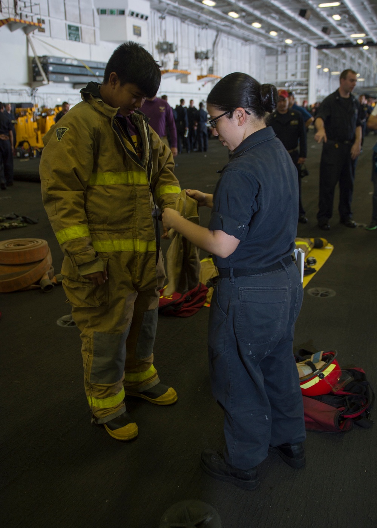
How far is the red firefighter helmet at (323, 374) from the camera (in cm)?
222.9
